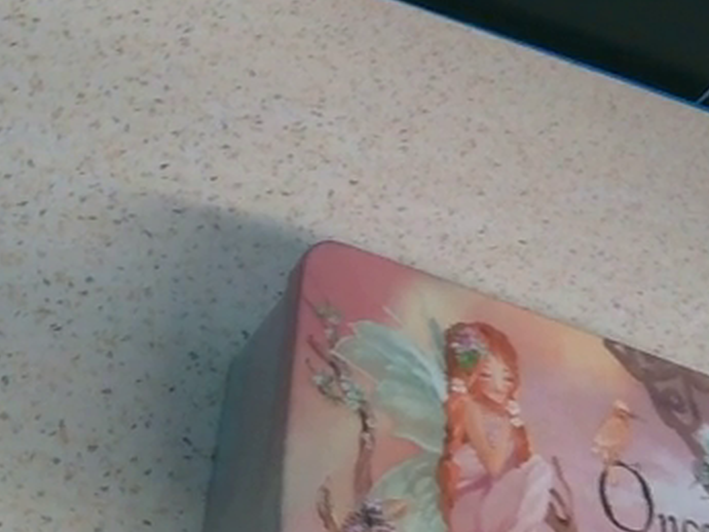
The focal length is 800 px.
Query: the camera and the surface at column 99, row 300 more than 50 cm apart?
Result: No.
Query: the camera and the surface at column 83, row 376 more than 45 cm apart?
Result: No.
Query: the camera and the surface at column 54, row 350 more than 20 cm apart?
Result: Yes.
Query: the camera and the surface at column 101, row 93 more than 71 cm apart?
Result: No.
Query: the camera and the surface at column 99, row 473 more than 60 cm apart?
Result: No.
